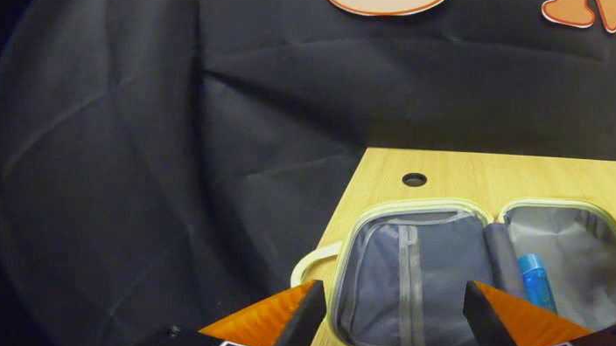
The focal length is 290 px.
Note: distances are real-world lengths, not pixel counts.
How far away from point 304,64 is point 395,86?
21.3cm

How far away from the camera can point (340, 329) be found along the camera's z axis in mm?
260

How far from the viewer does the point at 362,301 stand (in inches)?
11.91

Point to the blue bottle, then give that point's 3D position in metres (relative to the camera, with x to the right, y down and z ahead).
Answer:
(535, 280), at (0.281, 0.170, 0.249)

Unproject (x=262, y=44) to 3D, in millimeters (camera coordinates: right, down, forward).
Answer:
(-127, -328, 587)

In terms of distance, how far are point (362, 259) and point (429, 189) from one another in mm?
269

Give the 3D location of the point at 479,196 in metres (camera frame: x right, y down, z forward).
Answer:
(0.340, 0.057, 0.485)

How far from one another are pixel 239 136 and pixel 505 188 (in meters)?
0.667

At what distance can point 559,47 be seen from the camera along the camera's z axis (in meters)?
0.321

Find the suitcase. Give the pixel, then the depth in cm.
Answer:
(406, 210), 41.7 cm

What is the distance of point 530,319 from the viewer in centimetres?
7.2

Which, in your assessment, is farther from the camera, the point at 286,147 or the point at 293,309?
the point at 286,147

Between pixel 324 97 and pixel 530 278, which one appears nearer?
pixel 530 278

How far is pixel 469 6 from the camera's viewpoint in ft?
1.173

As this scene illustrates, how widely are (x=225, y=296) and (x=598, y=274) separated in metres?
0.939

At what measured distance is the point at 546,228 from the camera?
1.097ft

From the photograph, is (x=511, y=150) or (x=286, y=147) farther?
(x=286, y=147)

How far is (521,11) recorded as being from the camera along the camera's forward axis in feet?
1.025

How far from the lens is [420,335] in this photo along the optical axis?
0.243 m
